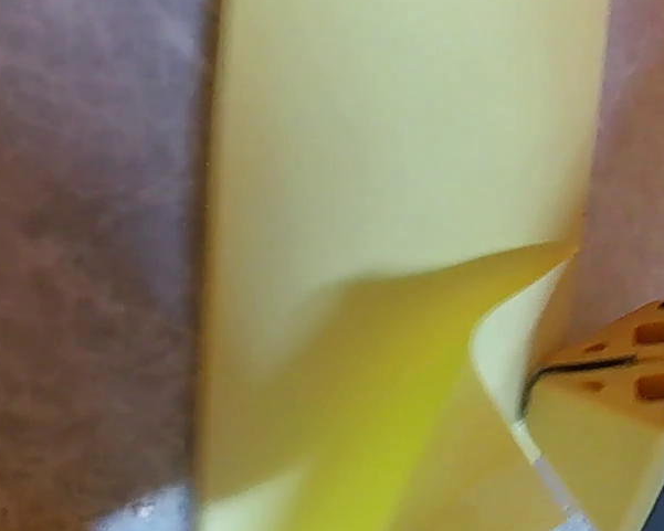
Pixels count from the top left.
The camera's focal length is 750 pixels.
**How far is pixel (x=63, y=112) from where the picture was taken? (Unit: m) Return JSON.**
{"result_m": 0.074}

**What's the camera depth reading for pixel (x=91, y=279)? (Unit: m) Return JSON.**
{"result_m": 0.082}

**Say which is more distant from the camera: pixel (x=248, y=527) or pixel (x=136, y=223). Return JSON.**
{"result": "pixel (x=248, y=527)"}

